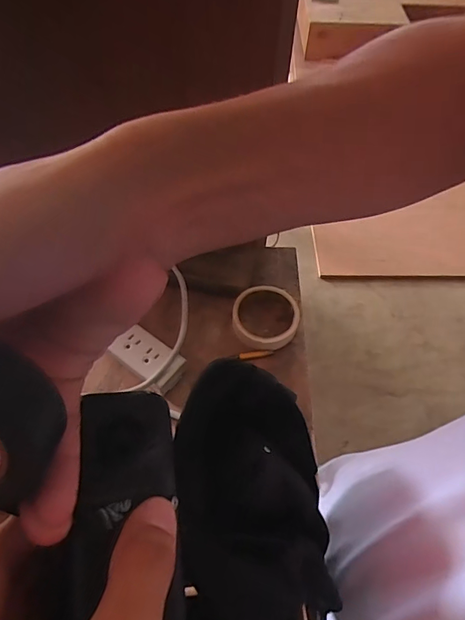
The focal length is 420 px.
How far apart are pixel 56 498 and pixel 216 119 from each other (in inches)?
6.28

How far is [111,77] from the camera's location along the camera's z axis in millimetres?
581

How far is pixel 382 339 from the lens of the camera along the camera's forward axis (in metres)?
1.578

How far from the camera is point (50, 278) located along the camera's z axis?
0.460 ft

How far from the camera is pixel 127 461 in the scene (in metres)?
0.181

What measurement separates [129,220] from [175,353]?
37.6 cm

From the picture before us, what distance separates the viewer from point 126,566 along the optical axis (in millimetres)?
148

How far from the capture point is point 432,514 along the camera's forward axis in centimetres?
25.5

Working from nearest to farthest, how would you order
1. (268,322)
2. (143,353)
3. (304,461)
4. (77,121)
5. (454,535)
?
(454,535)
(304,461)
(143,353)
(268,322)
(77,121)

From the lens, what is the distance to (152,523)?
16.6cm

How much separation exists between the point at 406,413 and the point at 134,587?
4.753 ft

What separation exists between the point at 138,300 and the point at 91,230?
0.033 m

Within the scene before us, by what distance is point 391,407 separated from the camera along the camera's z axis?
4.704ft

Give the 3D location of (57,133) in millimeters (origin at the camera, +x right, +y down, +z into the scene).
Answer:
(-285, -289, 683)

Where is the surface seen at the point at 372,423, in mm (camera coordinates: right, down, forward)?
(464, 377, 1393)

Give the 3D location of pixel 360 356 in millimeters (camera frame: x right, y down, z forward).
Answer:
(466, 169, 1528)

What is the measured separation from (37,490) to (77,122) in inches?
25.75

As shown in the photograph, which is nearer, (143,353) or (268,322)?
(143,353)

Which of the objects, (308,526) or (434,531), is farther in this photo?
(308,526)

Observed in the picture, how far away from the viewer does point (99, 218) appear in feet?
0.478

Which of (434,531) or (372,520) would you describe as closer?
(434,531)

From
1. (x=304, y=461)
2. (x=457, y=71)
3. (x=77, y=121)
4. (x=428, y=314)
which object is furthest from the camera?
(x=428, y=314)

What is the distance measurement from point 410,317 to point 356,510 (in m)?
1.385
